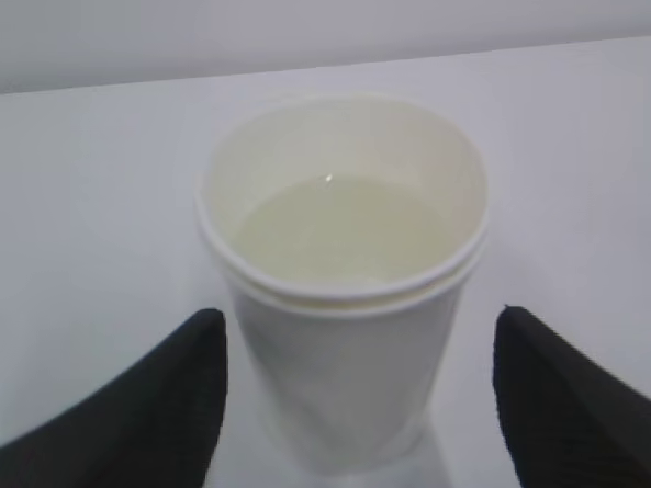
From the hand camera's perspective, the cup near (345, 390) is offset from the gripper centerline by four centimetres down.
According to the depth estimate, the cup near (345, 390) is seventeen centimetres from the camera.
